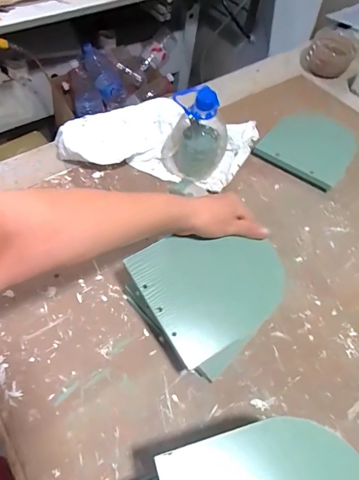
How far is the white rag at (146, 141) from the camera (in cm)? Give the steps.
Endpoints: (63, 125), (244, 162)
Actual size ~ 32.4 cm
Size in the image = sqrt((244 - 63)**2 + (162 - 125)**2) = 185 px
Focal length ~ 360 px
Depth = focal length * actual size / size in the image = 360 * 32.4 / 185 = 63.0 cm
